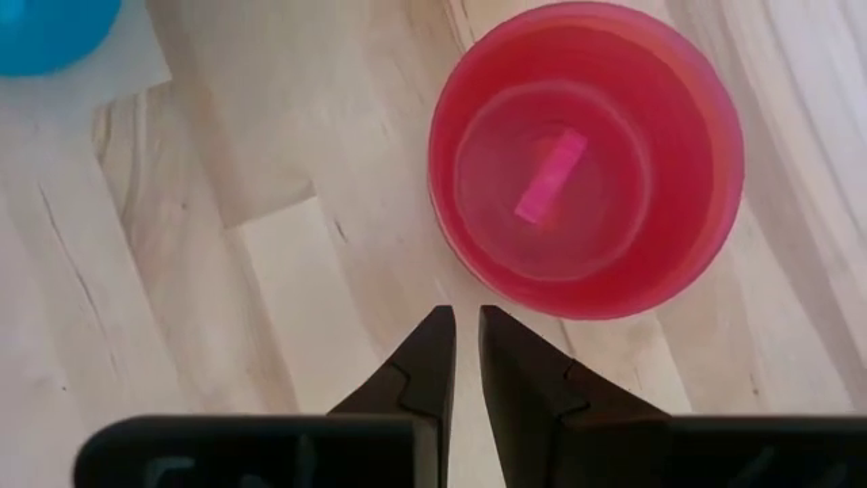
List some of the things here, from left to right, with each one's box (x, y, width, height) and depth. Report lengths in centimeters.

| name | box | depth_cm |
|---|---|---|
| red plastic cup | [429, 3, 315, 317] | 20.9 |
| pink block | [515, 130, 73, 94] | 20.9 |

